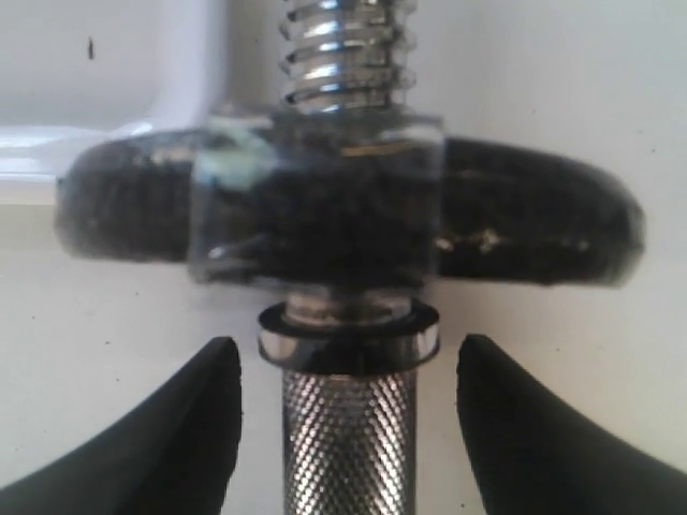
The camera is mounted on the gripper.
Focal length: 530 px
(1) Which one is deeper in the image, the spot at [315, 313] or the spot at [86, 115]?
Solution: spot at [86, 115]
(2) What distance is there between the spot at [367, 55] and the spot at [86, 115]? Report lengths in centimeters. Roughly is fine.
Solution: 9
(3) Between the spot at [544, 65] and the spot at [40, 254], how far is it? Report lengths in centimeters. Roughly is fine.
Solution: 14
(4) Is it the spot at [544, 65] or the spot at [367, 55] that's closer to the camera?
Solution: spot at [367, 55]
